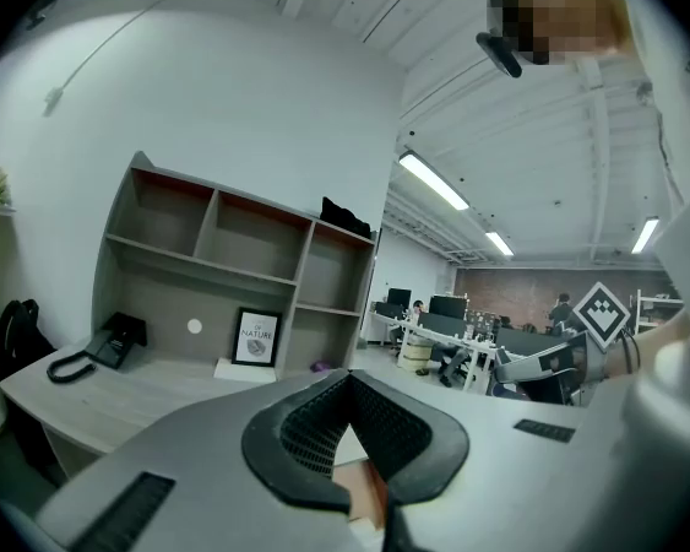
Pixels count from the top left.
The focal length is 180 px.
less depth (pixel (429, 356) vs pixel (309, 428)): pixel (309, 428)
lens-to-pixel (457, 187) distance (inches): 90.0
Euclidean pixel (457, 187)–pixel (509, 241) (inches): 87.9
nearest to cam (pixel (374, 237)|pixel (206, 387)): pixel (206, 387)
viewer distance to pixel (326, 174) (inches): 28.4
